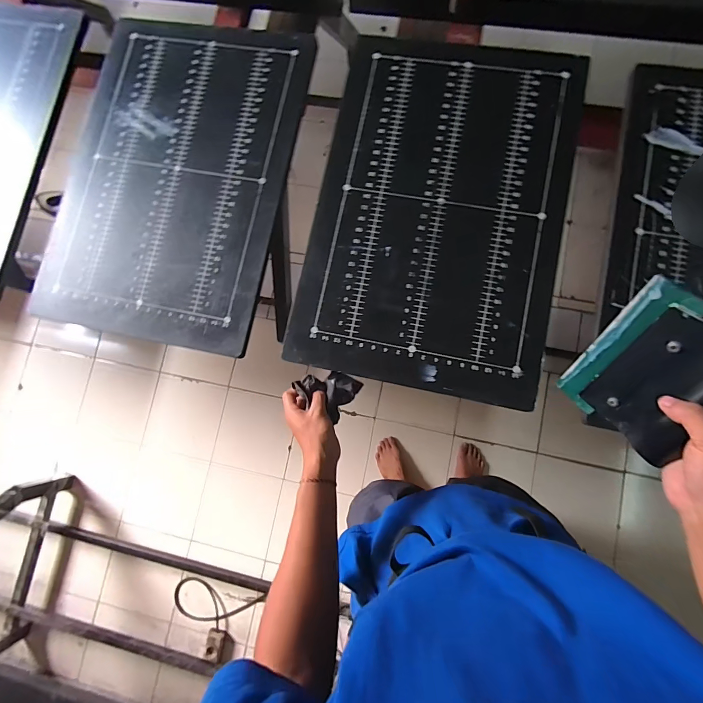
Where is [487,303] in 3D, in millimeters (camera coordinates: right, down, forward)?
(214, -75, 557)

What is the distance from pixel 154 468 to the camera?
1.51 m

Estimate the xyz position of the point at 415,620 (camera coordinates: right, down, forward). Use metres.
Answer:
(0.053, 0.225, 0.292)

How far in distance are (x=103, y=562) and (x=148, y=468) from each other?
439mm

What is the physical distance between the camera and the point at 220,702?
0.27 metres

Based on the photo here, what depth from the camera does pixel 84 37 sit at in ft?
2.27

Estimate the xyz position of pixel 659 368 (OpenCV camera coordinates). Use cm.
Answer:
(30.6, 1.7, 35.3)

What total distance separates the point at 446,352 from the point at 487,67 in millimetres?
495

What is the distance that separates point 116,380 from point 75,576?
86.4cm

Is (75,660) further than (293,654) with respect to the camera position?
Yes

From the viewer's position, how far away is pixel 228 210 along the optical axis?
0.61 meters

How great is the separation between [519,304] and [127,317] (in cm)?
65.0

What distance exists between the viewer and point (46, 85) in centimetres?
67.2

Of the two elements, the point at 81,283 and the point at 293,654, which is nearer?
the point at 293,654

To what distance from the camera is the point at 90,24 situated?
0.69 meters

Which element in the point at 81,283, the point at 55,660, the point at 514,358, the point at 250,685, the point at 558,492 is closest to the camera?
the point at 250,685

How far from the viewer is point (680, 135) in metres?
0.57

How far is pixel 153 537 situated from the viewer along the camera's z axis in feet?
4.83

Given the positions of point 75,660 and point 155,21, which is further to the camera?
point 75,660

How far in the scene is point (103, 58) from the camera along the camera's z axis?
2.278 ft

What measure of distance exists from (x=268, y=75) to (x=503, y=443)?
4.434ft

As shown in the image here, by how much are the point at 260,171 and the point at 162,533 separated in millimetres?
1499

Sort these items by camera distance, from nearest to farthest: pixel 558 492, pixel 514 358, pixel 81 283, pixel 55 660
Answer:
pixel 514 358, pixel 81 283, pixel 558 492, pixel 55 660
